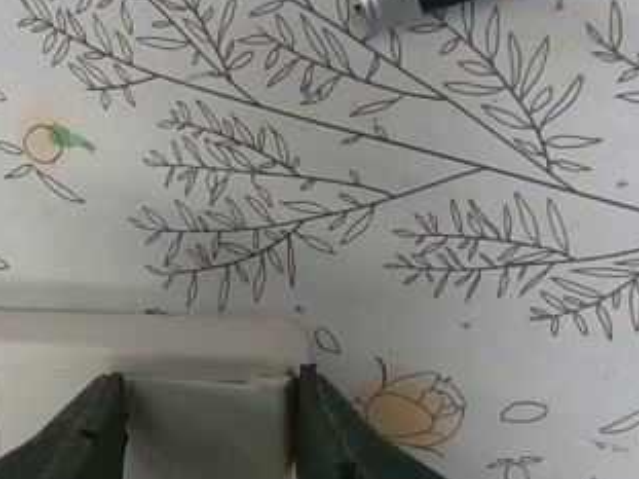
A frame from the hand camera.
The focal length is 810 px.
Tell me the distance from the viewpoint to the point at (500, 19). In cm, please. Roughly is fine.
~14 cm
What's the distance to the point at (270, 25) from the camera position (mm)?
~146 mm
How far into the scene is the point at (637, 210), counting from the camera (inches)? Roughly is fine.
~6 in
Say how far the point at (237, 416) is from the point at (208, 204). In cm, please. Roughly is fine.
~4 cm
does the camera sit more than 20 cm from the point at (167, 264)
Nope
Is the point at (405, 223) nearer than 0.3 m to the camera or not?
Yep
